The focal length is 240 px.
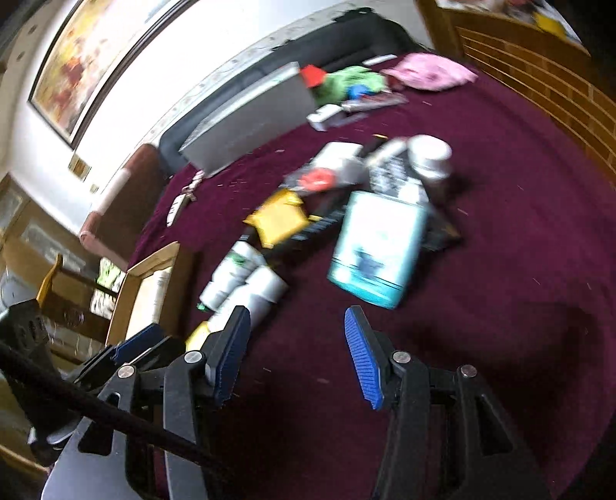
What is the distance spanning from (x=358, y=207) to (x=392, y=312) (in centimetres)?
8.3

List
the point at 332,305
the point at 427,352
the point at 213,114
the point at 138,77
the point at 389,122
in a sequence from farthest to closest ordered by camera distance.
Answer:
the point at 138,77 > the point at 213,114 > the point at 389,122 > the point at 332,305 > the point at 427,352

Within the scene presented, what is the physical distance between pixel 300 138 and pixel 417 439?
1.360 feet

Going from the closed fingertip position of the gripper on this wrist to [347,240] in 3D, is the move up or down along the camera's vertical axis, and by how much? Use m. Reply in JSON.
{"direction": "up", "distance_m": 0.045}

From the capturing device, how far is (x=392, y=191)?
17.5 cm

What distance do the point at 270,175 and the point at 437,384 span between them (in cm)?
35.3

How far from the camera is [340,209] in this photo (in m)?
0.225

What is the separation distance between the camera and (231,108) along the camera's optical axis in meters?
0.504

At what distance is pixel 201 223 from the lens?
39.8 cm

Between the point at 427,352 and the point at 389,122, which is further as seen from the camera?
the point at 389,122

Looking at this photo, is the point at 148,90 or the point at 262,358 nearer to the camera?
the point at 262,358

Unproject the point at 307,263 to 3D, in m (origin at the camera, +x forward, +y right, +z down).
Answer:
(0.231, 0.011, 0.010)

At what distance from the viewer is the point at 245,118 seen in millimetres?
376

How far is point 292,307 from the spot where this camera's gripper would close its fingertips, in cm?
8.5

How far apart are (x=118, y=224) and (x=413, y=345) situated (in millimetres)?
1592

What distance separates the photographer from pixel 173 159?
142.2 cm

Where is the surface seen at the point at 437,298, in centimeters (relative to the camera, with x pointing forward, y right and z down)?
(14.9, 10.3, 3.4)

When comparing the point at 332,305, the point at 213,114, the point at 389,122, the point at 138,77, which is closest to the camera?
the point at 332,305

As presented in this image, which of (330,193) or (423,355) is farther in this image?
(330,193)

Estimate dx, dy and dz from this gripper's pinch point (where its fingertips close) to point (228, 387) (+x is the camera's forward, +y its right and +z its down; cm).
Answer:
(-5.6, -2.6, 1.3)

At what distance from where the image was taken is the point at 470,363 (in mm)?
112

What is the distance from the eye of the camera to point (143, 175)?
1.410 m

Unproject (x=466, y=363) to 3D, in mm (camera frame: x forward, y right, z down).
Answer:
(114, 113, 73)

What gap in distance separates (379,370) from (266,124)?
432 millimetres

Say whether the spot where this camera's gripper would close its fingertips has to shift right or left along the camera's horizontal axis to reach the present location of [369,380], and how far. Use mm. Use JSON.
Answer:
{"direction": "right", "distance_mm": 25}

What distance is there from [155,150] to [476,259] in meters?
2.079

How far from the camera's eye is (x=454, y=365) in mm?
118
